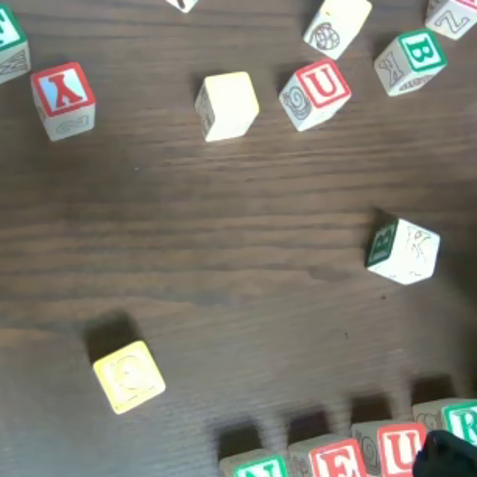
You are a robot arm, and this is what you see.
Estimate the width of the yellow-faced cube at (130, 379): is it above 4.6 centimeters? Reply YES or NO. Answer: NO
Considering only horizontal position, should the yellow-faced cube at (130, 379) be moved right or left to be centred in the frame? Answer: right
